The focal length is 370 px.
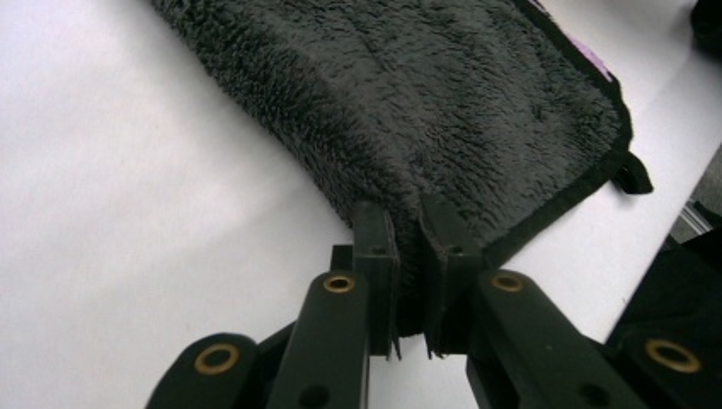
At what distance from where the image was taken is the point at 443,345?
75 millimetres

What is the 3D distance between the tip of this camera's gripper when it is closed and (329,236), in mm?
20

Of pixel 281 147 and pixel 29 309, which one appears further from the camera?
pixel 281 147

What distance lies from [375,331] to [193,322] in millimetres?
57

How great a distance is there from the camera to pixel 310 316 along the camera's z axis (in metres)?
0.060

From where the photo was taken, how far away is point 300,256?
0.117 m

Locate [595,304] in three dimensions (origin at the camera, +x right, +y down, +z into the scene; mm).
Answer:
(92, 39, 144)

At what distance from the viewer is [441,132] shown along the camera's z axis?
0.124m

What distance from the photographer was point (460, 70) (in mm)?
142

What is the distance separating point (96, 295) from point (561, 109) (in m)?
0.175

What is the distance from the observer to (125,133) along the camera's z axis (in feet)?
0.381

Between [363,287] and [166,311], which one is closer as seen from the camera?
[363,287]

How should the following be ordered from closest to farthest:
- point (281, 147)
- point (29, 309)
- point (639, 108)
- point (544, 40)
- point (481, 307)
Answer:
point (481, 307) → point (29, 309) → point (281, 147) → point (544, 40) → point (639, 108)

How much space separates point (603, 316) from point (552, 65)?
106 millimetres

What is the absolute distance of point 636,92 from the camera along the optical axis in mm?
194

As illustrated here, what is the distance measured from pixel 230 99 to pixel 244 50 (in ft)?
0.085

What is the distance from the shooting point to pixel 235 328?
105mm

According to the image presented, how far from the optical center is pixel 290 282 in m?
0.113

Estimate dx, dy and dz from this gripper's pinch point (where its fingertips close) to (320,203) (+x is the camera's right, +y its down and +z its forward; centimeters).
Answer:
(-2.3, -0.7, 1.0)

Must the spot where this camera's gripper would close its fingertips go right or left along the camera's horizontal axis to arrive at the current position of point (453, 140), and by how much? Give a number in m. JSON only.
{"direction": "right", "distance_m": 0.021}

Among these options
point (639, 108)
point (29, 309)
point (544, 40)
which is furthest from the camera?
point (639, 108)

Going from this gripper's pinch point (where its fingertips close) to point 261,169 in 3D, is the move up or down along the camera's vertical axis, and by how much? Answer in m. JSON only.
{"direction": "up", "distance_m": 0.018}

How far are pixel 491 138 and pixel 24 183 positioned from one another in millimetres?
146

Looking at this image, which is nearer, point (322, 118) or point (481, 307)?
point (481, 307)

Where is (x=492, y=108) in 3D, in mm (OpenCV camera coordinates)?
(51, -36, 139)

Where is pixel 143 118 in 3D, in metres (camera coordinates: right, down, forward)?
(-0.070, -0.028, 0.119)
